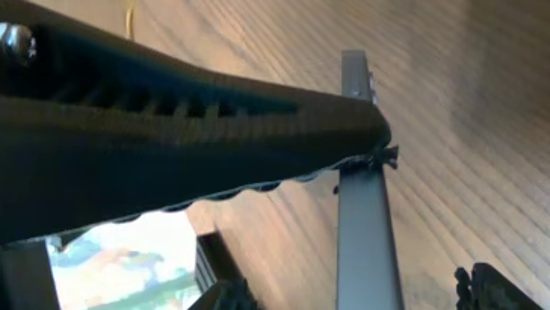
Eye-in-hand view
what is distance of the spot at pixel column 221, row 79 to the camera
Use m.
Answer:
0.088 meters
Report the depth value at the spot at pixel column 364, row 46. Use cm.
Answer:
21.8 centimeters
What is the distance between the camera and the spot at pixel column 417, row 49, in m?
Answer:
0.186 meters
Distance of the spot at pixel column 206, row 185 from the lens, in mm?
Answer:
66 millimeters
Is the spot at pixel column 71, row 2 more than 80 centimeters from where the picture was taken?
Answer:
No
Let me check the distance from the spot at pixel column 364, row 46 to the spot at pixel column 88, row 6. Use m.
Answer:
0.554 meters
